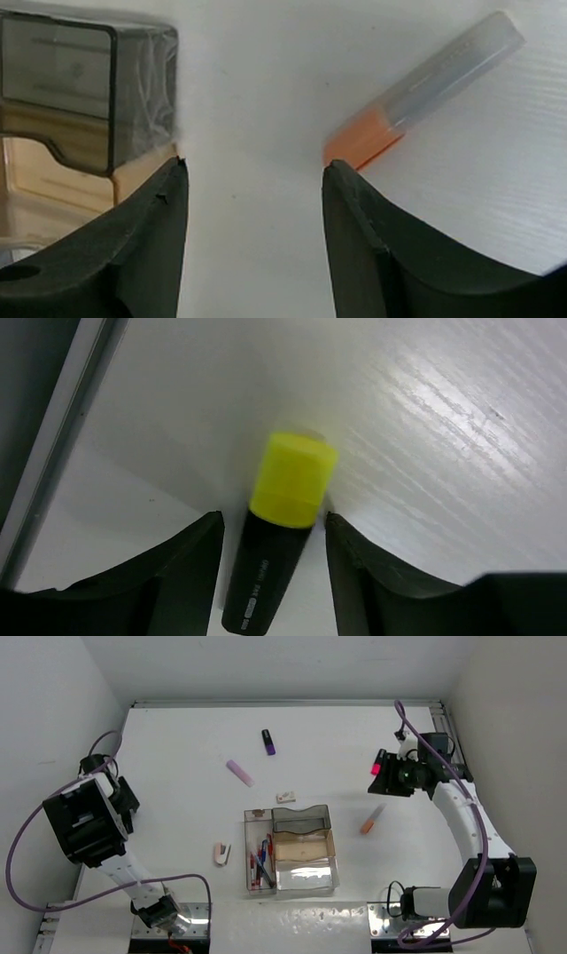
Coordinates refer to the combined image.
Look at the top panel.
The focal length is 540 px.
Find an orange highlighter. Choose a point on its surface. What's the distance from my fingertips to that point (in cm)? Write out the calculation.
Where the fingertips would meet: at (255, 169), depth ~ 14.9 cm
Orange highlighter: at (420, 92), depth ~ 27.1 cm
Ahead = object depth - fingertip depth = 27.1 - 14.9 = 12.2 cm
Right of the fingertips ~ 8.1 cm
Down from the fingertips ~ -2.1 cm
Total distance = sqrt(ahead**2 + right**2 + down**2) = sqrt(12.2**2 + 8.1**2 + (-2.1)**2) = 14.8 cm
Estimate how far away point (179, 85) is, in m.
0.334
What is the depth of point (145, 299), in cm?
9.0
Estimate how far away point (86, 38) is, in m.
0.352
